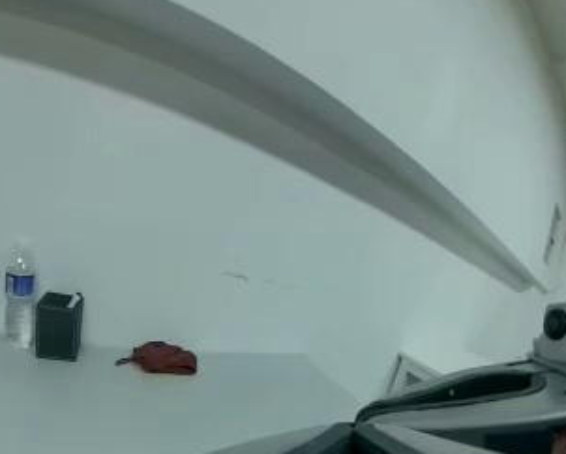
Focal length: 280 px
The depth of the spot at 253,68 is 651 millimetres.
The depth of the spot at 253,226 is 776 millimetres.
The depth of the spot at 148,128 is 638 millimetres.
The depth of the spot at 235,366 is 696 millimetres.
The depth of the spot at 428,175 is 874 millimetres.
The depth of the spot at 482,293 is 1483 millimetres.
